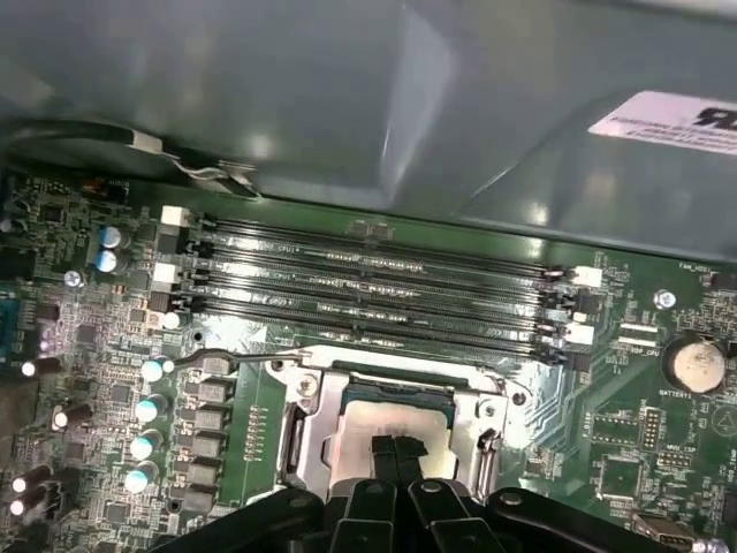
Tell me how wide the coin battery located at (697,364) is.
2 cm

